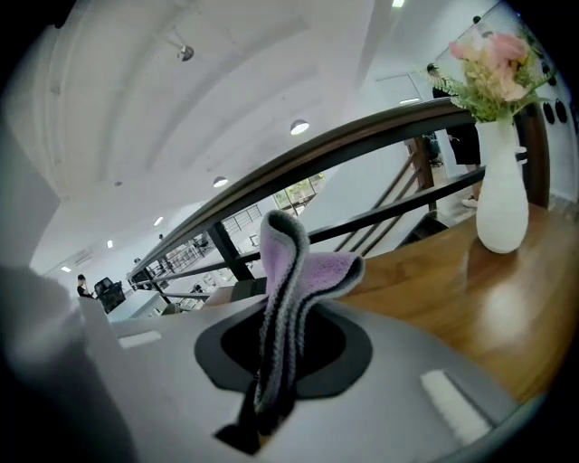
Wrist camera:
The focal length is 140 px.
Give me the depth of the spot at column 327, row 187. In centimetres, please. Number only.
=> 194.7
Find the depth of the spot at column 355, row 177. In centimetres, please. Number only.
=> 181.7
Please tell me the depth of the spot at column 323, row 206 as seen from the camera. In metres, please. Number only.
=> 1.963
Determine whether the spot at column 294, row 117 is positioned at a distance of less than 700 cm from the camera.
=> Yes.
